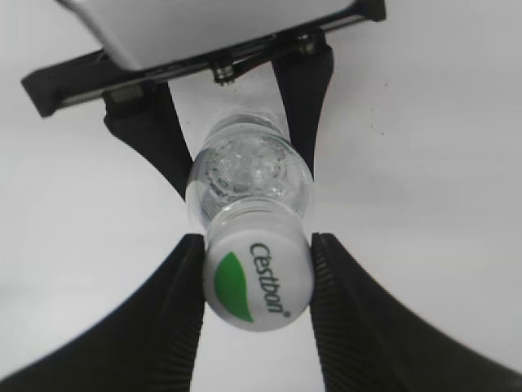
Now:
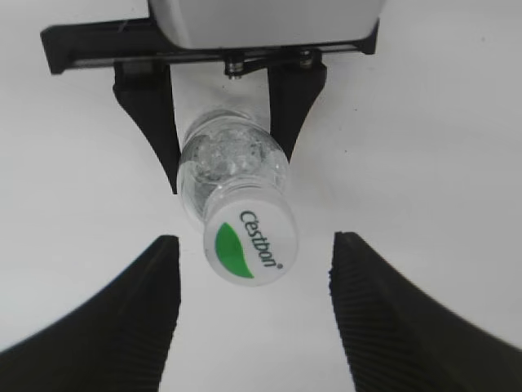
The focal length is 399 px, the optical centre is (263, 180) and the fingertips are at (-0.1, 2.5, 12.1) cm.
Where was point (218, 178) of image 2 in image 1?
[229, 196]
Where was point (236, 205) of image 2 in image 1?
[240, 236]
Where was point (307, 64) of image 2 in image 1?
[309, 49]
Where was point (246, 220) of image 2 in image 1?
[257, 254]
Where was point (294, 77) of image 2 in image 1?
[296, 68]
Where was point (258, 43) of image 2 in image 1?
[227, 43]
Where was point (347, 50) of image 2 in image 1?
[353, 22]
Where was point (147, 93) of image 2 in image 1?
[139, 118]
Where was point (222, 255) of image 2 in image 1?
[221, 292]
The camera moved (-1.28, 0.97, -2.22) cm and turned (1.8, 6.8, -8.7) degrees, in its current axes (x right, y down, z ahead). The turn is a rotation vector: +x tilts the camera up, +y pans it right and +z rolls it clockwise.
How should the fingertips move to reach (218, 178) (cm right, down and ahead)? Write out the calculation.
In image 1: (229, 196)
Lens distortion: small
With the camera's turn undone = (229, 196) rotated by (-1.8, -6.8, 8.7) degrees = (178, 200)
Disparity in x = 178 - 218 = -40 px
Pixels from centre = 178 - 263 = -85 px
Depth = (focal length × move right - pixels from centre × move ahead) / disparity = (399 × (-1.28) - (-85) × (-2.22)) / (-40) = (-510.72 - 188.7) / (-40) = -699.42 / (-40) = 17.5 cm
Right of the camera = (x - centre x) × depth / focal length = (218 - 263) × 17.5 / 399 = -2.0 cm
Down from the camera = (y - centre y) × depth / focal length = (178 - 180) × 17.5 / 399 = -0.1 cm
From the fingertips = (right, down, depth) - fingertips = (-2.0, -0.1, 17.5) - (-0.1, 2.5, 12.1) = (-1.9, -2.6, 5.4) cm
Between the fingers? no
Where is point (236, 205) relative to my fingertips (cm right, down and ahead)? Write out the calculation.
In image 1: (240, 236)
Lens distortion: small
With the camera's turn undone = (240, 236) rotated by (-1.8, -6.8, 8.7) degrees = (182, 242)
Disparity in x = 182 - 236 = -54 px
Pixels from centre = 182 - 263 = -81 px
Depth = (focal length × move right - pixels from centre × move ahead) / disparity = (399 × (-1.28) - (-81) × (-2.22)) / (-54) = (-510.72 - 179.82) / (-54) = -690.54 / (-54) = 12.8 cm
Right of the camera = (x - centre x) × depth / focal length = (236 - 263) × 12.8 / 399 = -0.9 cm
Down from the camera = (y - centre y) × depth / focal length = (205 - 180) × 12.8 / 399 = 0.8 cm
From the fingertips = (right, down, depth) - fingertips = (-0.9, 0.8, 12.8) - (-0.1, 2.5, 12.1) = (-0.8, -1.7, 0.7) cm
Between the fingers? maybe
